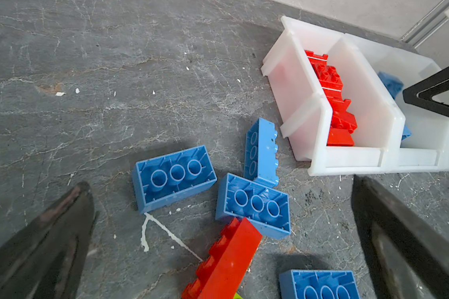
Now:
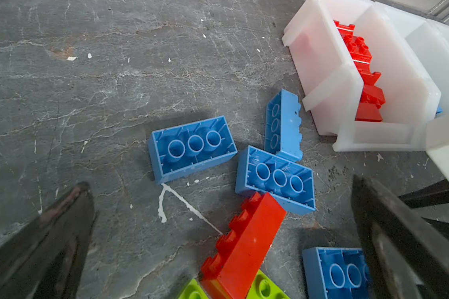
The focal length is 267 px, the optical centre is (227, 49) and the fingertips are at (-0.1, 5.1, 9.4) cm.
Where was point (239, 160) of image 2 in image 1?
[219, 188]
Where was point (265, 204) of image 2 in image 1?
[243, 228]
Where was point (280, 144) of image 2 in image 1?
[258, 171]
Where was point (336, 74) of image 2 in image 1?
[308, 102]
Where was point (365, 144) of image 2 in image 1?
[338, 168]
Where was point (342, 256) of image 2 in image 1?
[316, 279]
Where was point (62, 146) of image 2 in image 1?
[49, 180]
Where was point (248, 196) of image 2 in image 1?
[227, 222]
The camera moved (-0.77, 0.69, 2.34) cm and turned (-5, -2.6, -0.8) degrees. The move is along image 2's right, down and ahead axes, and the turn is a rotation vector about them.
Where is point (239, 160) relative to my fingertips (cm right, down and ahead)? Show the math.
Same point in image 1: (219, 188)
Lens distortion: small
With the camera's turn undone = (219, 188) rotated by (5, 2.6, 0.8) degrees = (230, 160)
Disparity in x = 230 - 239 = -9 px, too small to triangulate
Depth by eye ≈ 23.1 cm
Right of the camera ≈ 1.1 cm
Down from the camera ≈ 9.0 cm
From the fingertips = (right, down, depth) - fingertips = (1.1, 9.0, 23.1) - (-0.1, 5.1, 9.4) = (1.2, 3.9, 13.7) cm
Between the fingers? no
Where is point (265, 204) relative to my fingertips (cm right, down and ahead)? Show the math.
Same point in image 1: (243, 228)
Lens distortion: small
With the camera's turn undone = (243, 228) rotated by (5, 2.6, 0.8) degrees = (252, 197)
Disparity in x = 252 - 265 = -13 px
Pixels from centre = 252 - 227 = 25 px
Depth = (focal length × move right - pixels from centre × move ahead) / disparity = (267 × (-0.77) - 25 × 2.34) / (-13) = (-205.59 - 58.5) / (-13) = -264.09 / (-13) = 20.3 cm
Right of the camera ≈ 3.0 cm
Down from the camera ≈ 11.0 cm
From the fingertips = (right, down, depth) - fingertips = (3.0, 11.0, 20.3) - (-0.1, 5.1, 9.4) = (3.1, 5.9, 10.9) cm
Between the fingers? no
